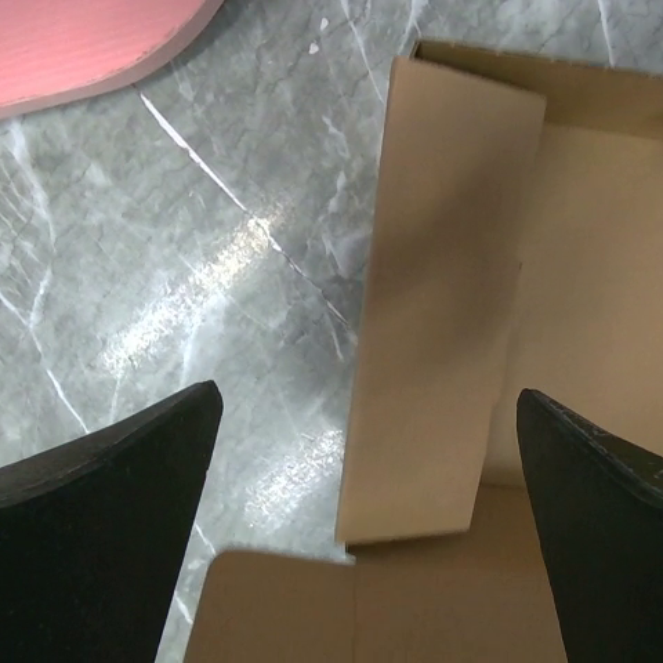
Estimate depth: the box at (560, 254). Measure in centimetres.
Answer: The depth is 25.5 cm.
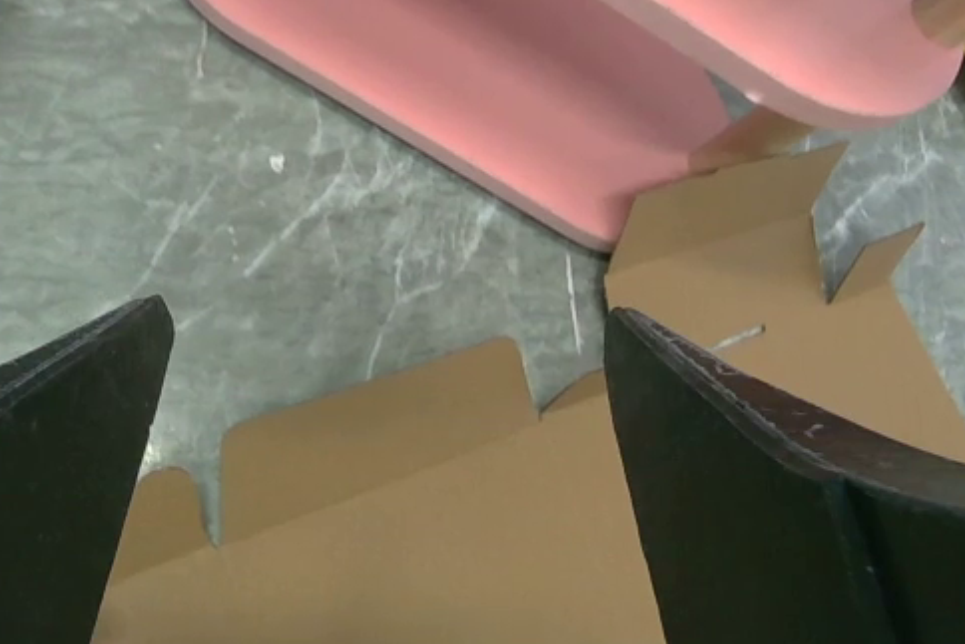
Estimate depth: the cardboard at (431, 541). Measure in centimetres.
Answer: The depth is 39.0 cm.
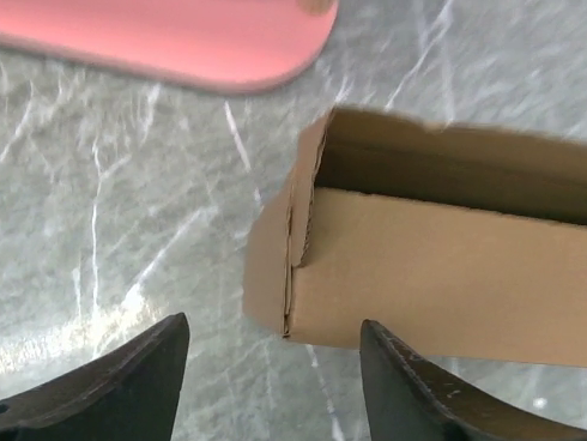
Estimate depth: the cardboard at (491, 243). Measure in centimetres.
Answer: The depth is 19.7 cm.
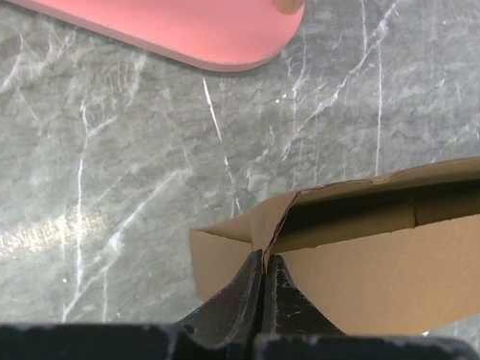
Estimate depth: the cardboard at (413, 251). Measure in centimetres.
Answer: The depth is 19.1 cm.
